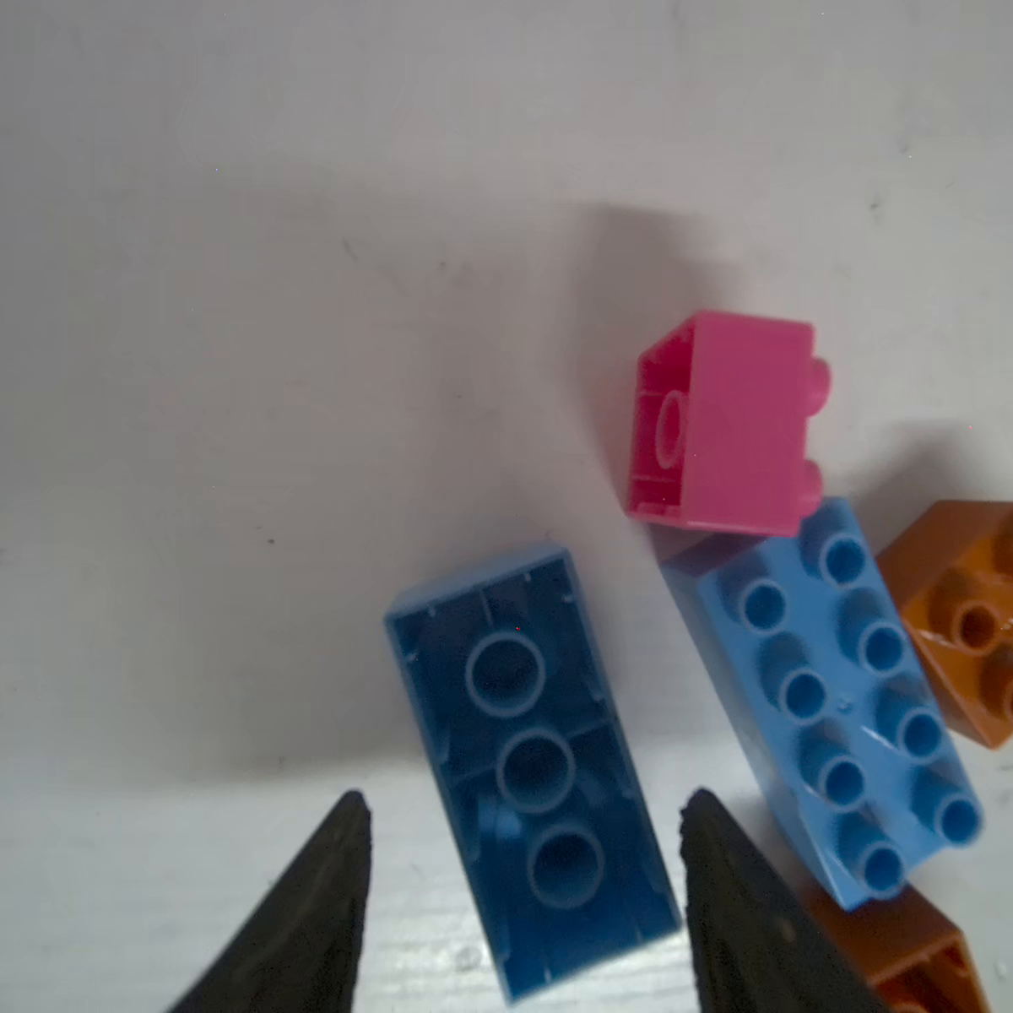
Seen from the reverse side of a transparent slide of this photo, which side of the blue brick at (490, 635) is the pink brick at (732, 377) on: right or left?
Left
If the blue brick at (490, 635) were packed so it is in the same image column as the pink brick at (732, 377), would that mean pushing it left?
No
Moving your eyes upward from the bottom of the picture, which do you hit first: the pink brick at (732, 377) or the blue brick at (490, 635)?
The blue brick
